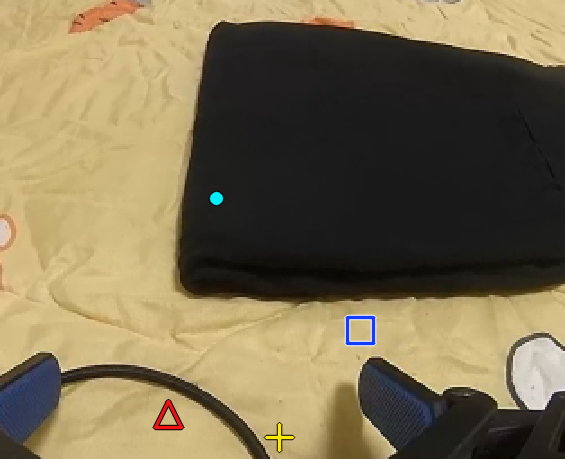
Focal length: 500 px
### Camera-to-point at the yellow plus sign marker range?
It's 5.8 inches away.

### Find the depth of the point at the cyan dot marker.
It's about 8.1 inches away.

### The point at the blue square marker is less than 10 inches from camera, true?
Yep.

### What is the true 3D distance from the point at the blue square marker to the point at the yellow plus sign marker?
They're about 2.0 inches apart.

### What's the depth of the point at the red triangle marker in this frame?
Around 5.9 inches.

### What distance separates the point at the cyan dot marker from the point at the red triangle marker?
They're about 3.6 inches apart.

